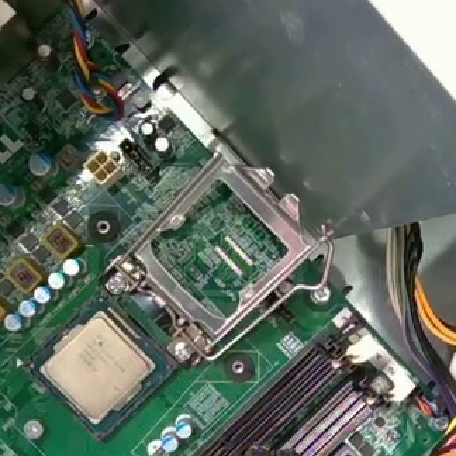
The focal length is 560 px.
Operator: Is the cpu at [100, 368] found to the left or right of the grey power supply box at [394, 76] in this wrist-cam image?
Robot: left
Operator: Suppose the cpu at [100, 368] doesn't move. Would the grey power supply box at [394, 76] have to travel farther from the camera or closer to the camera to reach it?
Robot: farther
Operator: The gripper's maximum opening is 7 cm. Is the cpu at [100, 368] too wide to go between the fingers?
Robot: Nope
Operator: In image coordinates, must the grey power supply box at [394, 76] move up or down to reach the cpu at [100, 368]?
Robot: down
